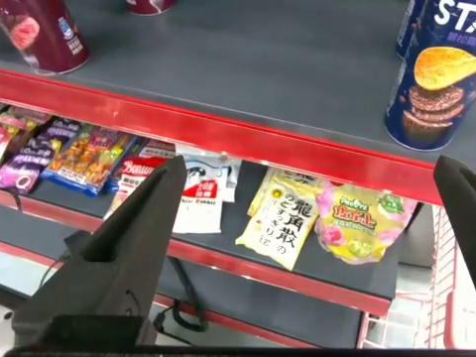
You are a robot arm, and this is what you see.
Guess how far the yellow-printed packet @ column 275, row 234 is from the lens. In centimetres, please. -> 68.5
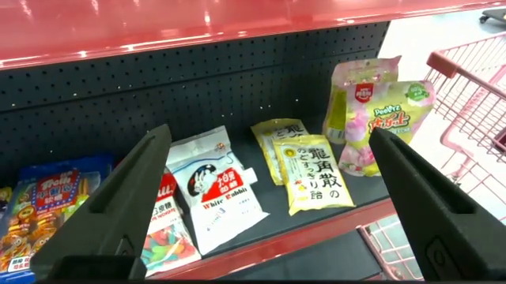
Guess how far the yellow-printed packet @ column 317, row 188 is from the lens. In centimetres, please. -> 52.2
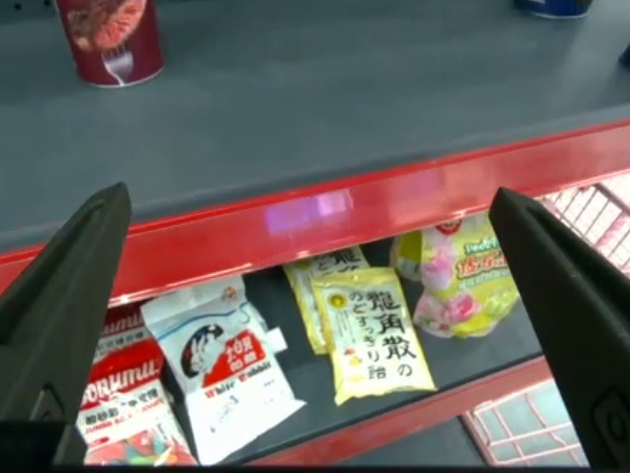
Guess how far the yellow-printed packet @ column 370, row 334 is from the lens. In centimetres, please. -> 64.1
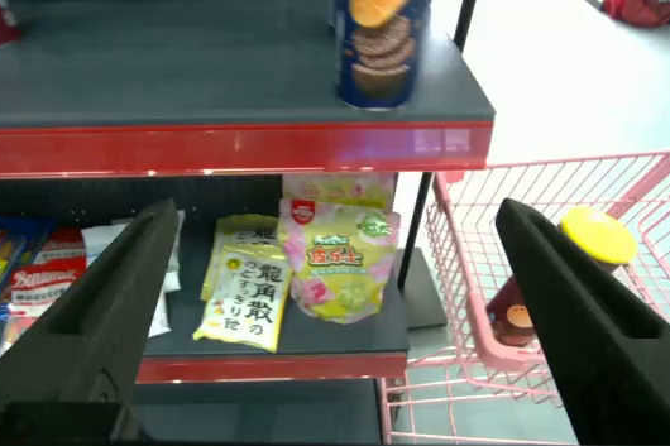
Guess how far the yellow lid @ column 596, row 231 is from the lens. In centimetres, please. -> 39.8
